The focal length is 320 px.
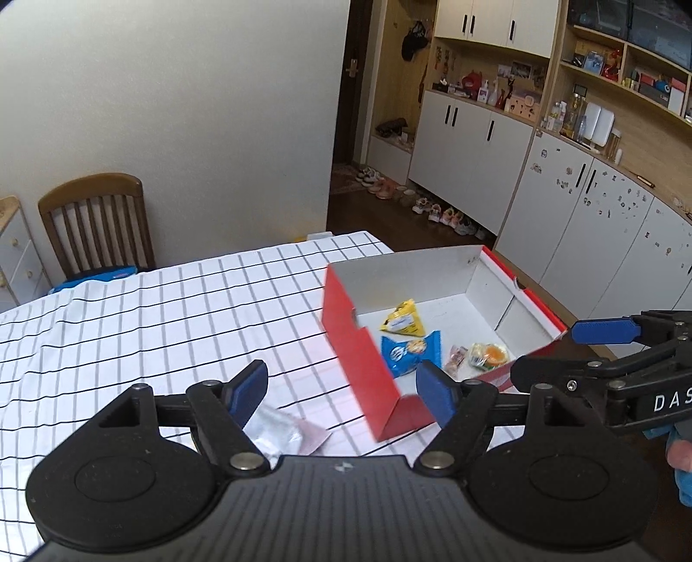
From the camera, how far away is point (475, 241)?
224.8 centimetres

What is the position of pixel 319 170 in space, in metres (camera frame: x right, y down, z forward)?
(-0.100, -0.508, 1.317)

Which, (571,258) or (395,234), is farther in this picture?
(395,234)

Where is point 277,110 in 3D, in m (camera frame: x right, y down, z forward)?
(-0.244, -0.661, 1.056)

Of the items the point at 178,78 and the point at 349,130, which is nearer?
the point at 178,78

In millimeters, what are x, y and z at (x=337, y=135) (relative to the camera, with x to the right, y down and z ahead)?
(-51, -1495, 2909)

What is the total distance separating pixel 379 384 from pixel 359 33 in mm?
3146

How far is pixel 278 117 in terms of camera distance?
42.51 inches

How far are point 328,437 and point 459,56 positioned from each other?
111.61 inches

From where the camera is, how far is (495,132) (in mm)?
1755

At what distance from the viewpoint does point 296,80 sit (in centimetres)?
101.0

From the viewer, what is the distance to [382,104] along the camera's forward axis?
2716 millimetres

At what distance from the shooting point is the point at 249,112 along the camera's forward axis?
101.1 centimetres

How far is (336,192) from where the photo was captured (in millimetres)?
2680

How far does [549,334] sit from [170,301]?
1.920 feet

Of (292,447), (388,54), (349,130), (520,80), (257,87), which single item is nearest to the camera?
(292,447)

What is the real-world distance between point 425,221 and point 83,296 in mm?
2351

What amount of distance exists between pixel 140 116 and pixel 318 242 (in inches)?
31.52

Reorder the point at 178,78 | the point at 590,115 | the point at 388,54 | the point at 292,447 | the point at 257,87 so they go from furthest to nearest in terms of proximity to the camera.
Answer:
1. the point at 388,54
2. the point at 590,115
3. the point at 257,87
4. the point at 178,78
5. the point at 292,447

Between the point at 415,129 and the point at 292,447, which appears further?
the point at 415,129

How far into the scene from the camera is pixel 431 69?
80.04 inches

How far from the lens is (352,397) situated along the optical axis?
15.49 inches

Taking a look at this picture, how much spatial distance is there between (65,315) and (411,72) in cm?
313.7
